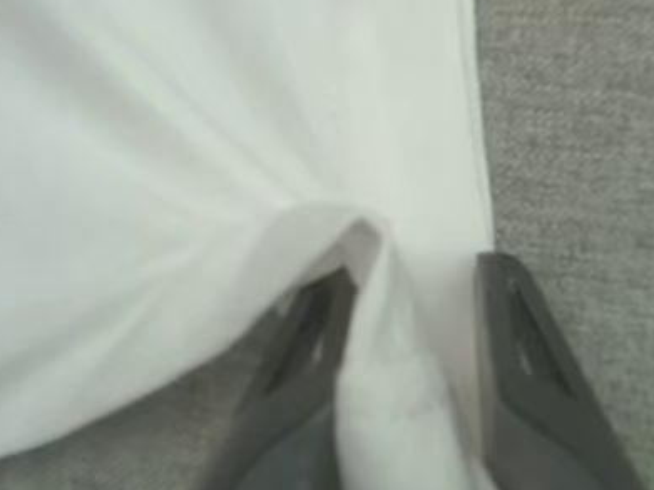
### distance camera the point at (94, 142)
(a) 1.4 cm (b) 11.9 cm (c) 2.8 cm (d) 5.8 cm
(b) 11.9 cm

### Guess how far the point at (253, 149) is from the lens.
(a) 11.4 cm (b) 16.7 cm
(a) 11.4 cm

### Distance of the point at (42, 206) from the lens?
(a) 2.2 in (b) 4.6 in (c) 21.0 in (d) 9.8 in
(b) 4.6 in

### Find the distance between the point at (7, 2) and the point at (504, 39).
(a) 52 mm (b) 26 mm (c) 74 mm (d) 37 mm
(c) 74 mm

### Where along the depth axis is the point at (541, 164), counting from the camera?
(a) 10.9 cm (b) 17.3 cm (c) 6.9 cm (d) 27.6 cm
(a) 10.9 cm

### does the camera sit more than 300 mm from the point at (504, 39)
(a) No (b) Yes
(a) No

